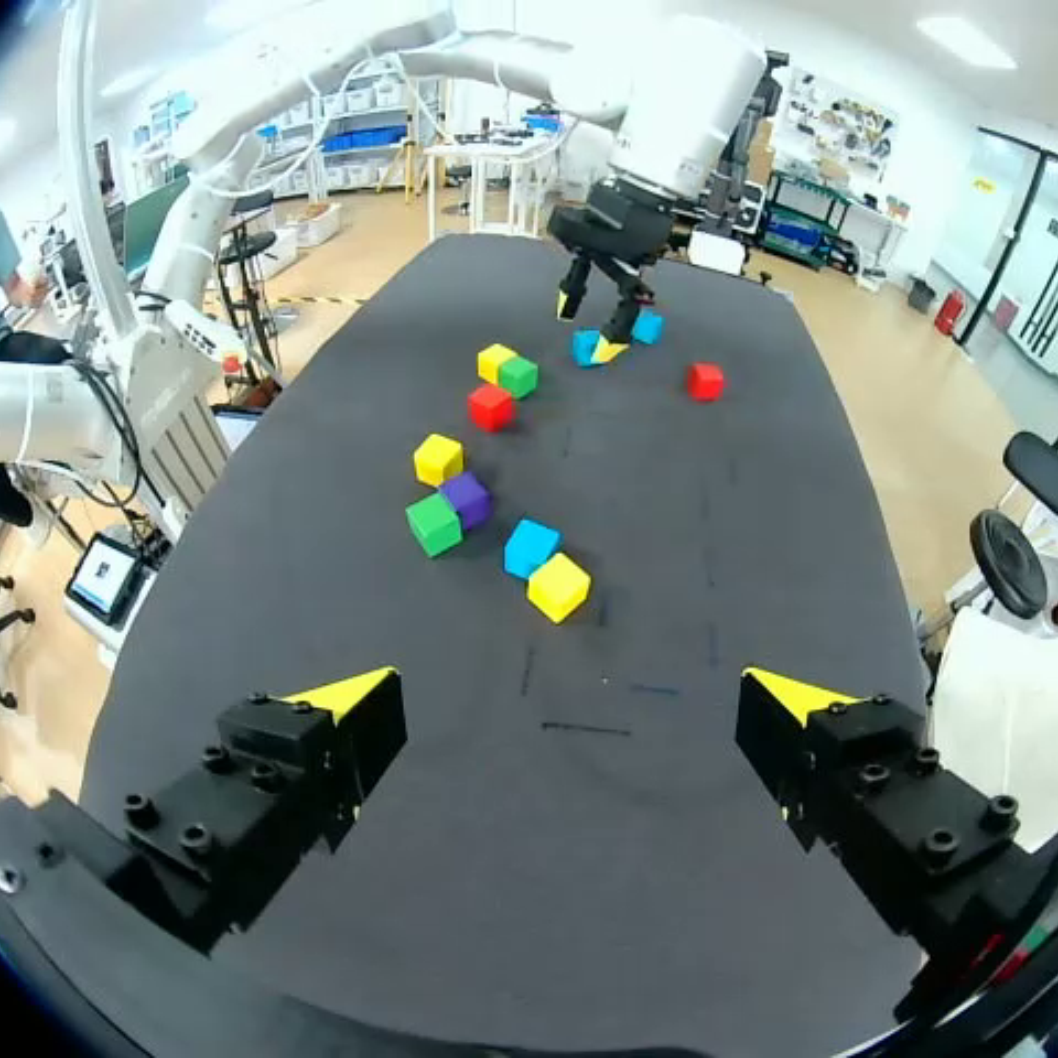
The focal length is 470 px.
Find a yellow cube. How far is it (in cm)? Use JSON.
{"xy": [560, 585], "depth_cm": 30.7}
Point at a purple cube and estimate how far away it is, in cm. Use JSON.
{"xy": [463, 490], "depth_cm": 34.4}
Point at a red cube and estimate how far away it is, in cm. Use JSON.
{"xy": [702, 375], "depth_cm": 48.8}
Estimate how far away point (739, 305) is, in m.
0.70
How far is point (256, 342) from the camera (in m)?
1.48
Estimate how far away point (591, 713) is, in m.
0.28
